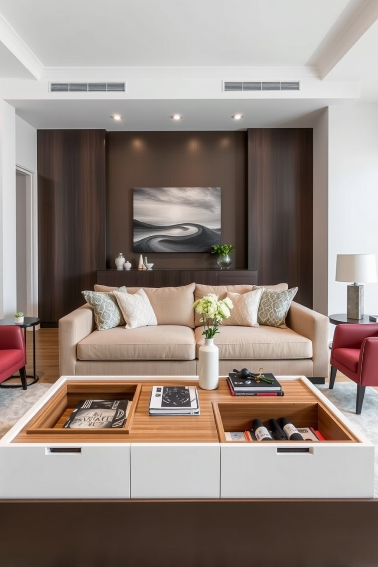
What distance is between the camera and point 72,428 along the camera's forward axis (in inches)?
62.8

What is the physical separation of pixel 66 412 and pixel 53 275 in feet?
12.6

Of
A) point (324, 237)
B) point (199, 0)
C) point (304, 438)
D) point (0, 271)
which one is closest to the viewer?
point (304, 438)

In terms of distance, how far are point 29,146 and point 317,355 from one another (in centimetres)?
448

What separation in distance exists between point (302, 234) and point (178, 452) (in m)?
4.61

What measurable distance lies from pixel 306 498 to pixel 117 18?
364 centimetres

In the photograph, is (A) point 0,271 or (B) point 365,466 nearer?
(B) point 365,466

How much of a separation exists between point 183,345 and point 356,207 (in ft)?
10.1

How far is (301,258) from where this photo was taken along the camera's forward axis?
551 cm

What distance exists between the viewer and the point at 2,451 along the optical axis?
1.38 metres

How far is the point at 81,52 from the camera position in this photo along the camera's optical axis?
3724 mm

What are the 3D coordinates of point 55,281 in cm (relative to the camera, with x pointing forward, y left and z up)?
(546, 194, 3)

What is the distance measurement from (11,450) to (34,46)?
3795 mm

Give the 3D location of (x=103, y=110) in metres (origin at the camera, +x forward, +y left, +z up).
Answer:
(4.50, 1.03, 2.10)

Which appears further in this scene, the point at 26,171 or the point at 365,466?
the point at 26,171

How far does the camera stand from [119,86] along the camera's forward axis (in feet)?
13.5

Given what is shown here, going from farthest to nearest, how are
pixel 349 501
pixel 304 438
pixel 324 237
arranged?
1. pixel 324 237
2. pixel 304 438
3. pixel 349 501

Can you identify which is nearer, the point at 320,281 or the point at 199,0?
the point at 199,0

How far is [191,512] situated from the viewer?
1365 millimetres

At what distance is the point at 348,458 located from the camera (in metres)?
1.40

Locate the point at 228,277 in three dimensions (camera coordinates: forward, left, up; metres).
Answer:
(5.14, -0.53, 0.09)

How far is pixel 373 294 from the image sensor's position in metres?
4.81

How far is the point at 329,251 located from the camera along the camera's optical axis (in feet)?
15.6
